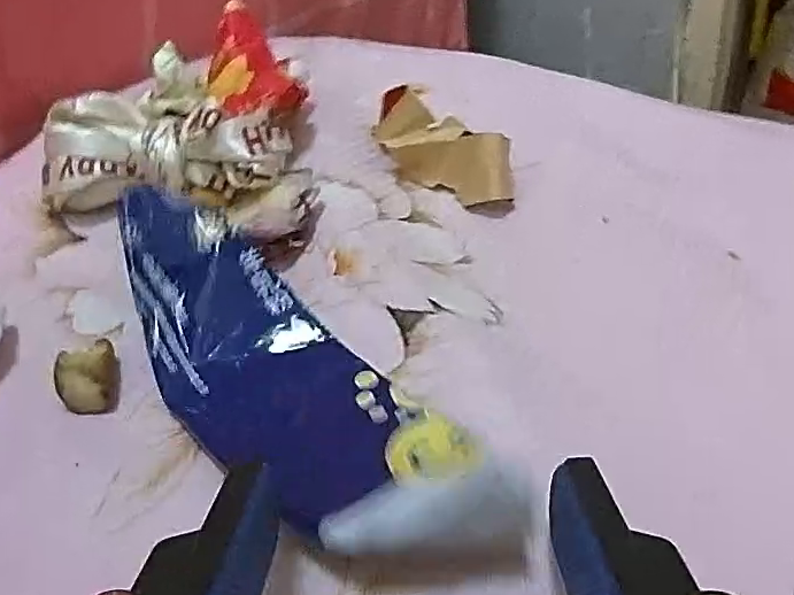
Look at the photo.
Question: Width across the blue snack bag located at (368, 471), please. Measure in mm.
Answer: About 36 mm.

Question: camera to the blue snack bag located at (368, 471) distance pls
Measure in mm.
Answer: About 136 mm.

